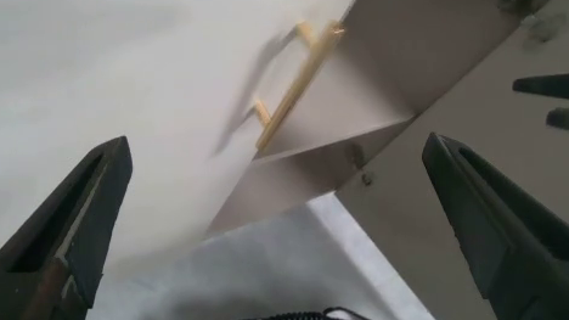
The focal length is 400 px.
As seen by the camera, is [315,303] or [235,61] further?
[315,303]

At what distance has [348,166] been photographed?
2.976ft

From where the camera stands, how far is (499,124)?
634mm

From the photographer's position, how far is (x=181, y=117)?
0.300 meters

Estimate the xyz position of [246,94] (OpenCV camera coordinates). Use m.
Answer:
(-0.031, -0.053, 0.320)

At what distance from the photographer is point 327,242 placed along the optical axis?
1.013 metres

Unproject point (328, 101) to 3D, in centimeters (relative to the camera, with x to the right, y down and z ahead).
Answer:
(7.4, -9.8, 67.4)

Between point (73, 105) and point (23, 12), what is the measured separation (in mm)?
74

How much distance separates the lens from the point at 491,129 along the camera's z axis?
0.644 m

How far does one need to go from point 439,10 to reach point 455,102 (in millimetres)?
151

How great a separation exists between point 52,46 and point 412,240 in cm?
79.5

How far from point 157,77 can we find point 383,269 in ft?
3.127

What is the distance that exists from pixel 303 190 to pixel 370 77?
0.303 m

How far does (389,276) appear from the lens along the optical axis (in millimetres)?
1062

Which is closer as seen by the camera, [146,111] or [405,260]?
[146,111]

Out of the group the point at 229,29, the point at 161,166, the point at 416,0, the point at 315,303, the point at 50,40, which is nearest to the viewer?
the point at 50,40

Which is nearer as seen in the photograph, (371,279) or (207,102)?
(207,102)

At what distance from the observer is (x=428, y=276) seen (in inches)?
33.34

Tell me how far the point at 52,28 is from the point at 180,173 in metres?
0.237

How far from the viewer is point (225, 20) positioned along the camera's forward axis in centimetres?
22.8

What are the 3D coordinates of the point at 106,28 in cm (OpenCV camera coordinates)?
(-8.7, -6.4, 18.6)

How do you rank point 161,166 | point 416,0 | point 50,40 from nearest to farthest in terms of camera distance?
1. point 50,40
2. point 161,166
3. point 416,0

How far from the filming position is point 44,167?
0.260 metres
